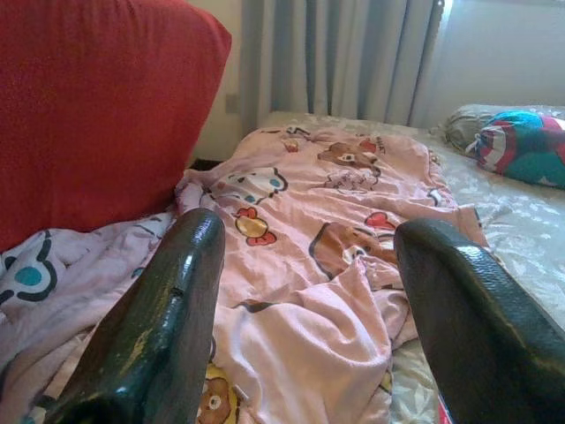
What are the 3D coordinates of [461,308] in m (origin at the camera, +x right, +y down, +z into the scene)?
(0.033, 0.018, 0.068)

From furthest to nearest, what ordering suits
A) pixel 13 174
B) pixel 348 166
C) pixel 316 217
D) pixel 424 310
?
pixel 348 166
pixel 316 217
pixel 13 174
pixel 424 310

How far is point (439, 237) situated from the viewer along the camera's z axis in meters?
0.082

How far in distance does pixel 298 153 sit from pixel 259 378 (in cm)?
77.6

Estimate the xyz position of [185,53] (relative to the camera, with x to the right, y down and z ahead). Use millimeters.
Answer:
(-166, -267, 587)

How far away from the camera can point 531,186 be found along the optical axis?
41.51 inches

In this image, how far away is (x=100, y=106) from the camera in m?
0.468

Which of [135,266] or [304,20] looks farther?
[304,20]

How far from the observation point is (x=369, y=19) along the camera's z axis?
51.83 inches

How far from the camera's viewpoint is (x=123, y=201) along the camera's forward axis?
645mm

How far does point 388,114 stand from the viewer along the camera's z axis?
148.8 cm

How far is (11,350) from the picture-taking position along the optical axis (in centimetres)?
35.7

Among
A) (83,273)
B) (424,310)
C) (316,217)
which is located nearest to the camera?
(424,310)

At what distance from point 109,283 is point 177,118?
338mm

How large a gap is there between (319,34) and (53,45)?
3.806 ft

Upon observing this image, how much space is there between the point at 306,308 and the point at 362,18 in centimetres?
119.4

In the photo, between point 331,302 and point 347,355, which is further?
point 331,302

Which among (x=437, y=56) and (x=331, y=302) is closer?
(x=331, y=302)

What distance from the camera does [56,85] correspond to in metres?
0.393

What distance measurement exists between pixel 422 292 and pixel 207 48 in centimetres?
65.8

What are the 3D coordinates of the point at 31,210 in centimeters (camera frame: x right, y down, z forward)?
(-31.9, -0.6, 44.5)

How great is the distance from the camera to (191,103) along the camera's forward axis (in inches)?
26.43

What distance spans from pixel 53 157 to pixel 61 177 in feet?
0.127
